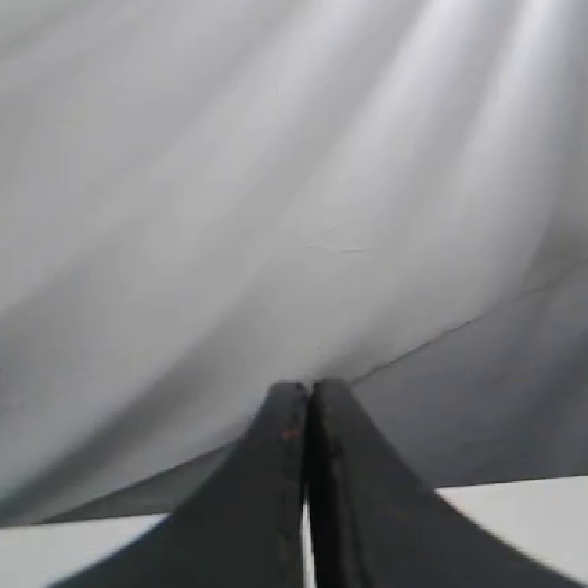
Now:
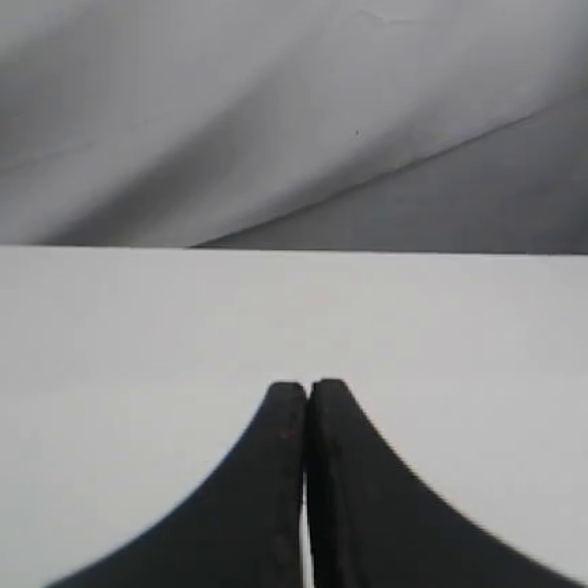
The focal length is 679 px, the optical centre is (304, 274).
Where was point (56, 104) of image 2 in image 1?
[30, 360]
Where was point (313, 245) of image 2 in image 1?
hidden
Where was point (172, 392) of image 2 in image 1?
out of view
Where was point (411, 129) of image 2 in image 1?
[368, 340]
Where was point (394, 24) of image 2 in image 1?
[342, 255]
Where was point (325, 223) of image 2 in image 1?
hidden
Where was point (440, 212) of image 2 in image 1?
[404, 409]
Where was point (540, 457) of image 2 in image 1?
out of view
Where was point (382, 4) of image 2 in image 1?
[329, 241]
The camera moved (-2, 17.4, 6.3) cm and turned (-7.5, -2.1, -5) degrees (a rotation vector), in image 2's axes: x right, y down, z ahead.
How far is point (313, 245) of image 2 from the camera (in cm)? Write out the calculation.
Same point in image 1: hidden, so can't triangulate
Depth by eye ≈ 100.1 cm
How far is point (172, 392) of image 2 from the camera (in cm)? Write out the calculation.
Same point in image 1: out of view, so can't triangulate
Depth by eye ≈ 49.1 cm
